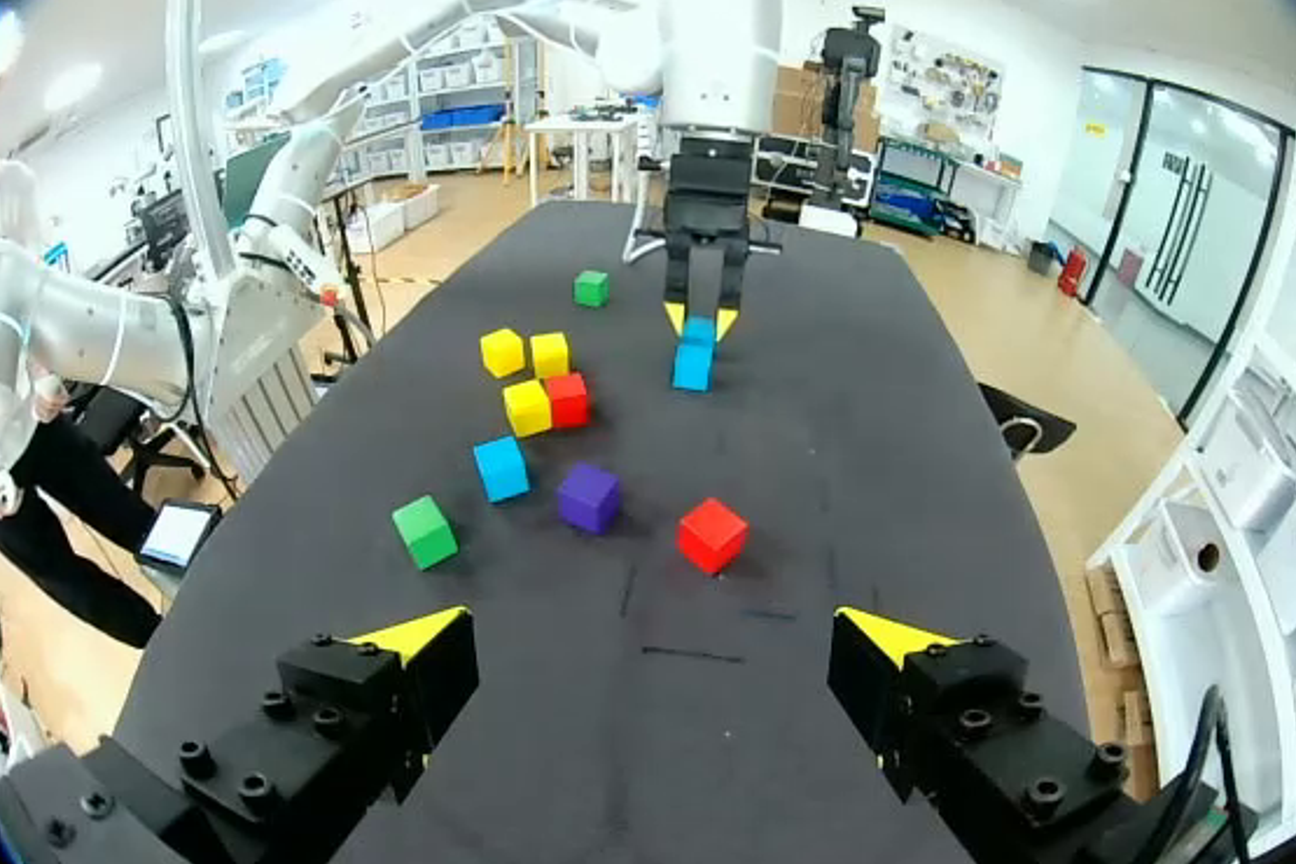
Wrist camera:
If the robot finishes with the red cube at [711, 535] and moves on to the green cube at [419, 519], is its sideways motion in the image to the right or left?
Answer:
left
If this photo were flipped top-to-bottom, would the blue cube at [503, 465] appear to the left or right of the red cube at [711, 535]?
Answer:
left
